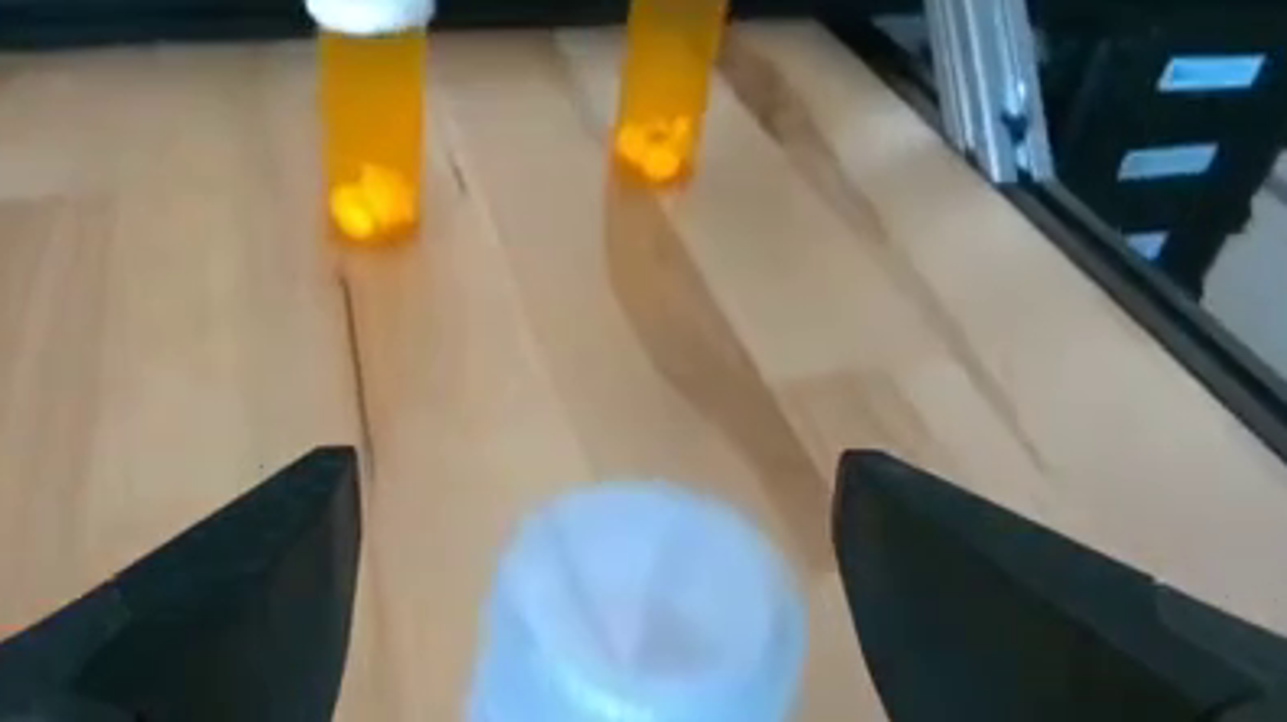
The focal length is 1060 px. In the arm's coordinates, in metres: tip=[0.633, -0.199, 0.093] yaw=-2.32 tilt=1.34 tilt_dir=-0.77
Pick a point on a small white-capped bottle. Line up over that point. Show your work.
Small white-capped bottle: at (625, 661)
Where the gripper would land: (598, 522)
Error right in the picture ≈ 0.002 m
Error up in the picture ≈ -0.016 m
Picture right, in the arm's axes = (cos(yaw), sin(yaw)) = (cos(-2.32), sin(-2.32)) = (-0.681, -0.732)
Picture up, in the arm's axes = (-sin(yaw), cos(yaw)) = (0.732, -0.681)
Move = error right × picture right + error up × picture up = 0.002 × (-0.681, -0.732) + (-0.016) × (0.732, -0.681) = (-0.013, 0.009) m
Goal = tip + move = (0.633, -0.199) + (-0.013, 0.009) = (0.620, -0.190) m
Length of the move = √((-0.013)² + 0.009²) = 0.016 m
Lined up before the move (within 0.02 m)? 0.016 < 0.02, so yes
